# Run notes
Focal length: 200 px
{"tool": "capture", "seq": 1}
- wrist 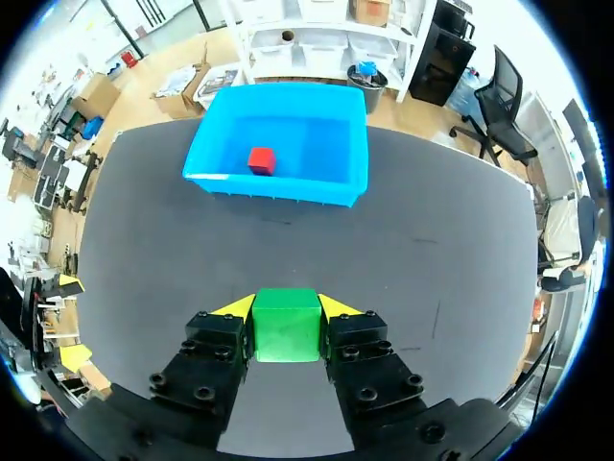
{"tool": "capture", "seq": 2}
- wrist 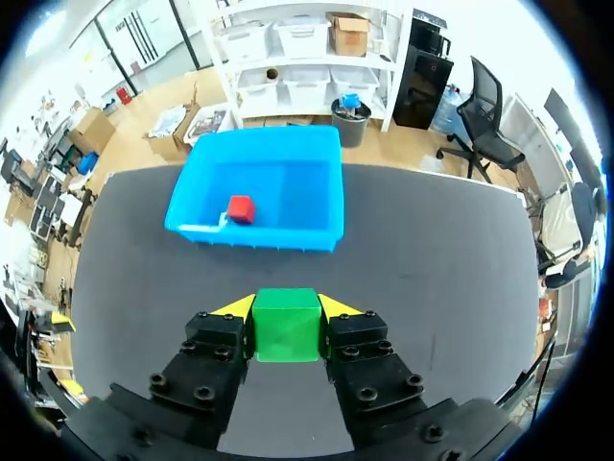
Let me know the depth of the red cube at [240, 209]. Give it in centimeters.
~26.8 centimetres.
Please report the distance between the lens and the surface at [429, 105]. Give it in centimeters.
~106.9 centimetres.
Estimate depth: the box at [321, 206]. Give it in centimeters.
~29.0 centimetres.
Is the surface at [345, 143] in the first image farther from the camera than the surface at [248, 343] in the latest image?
Yes.
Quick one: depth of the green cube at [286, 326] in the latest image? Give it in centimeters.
~9.1 centimetres.
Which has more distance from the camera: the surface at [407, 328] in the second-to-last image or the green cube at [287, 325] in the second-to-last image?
The surface at [407, 328] in the second-to-last image.
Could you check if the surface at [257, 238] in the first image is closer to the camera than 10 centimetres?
No.
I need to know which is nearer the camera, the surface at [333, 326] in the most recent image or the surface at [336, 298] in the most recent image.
The surface at [333, 326] in the most recent image.
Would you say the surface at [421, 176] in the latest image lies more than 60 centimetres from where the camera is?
No.
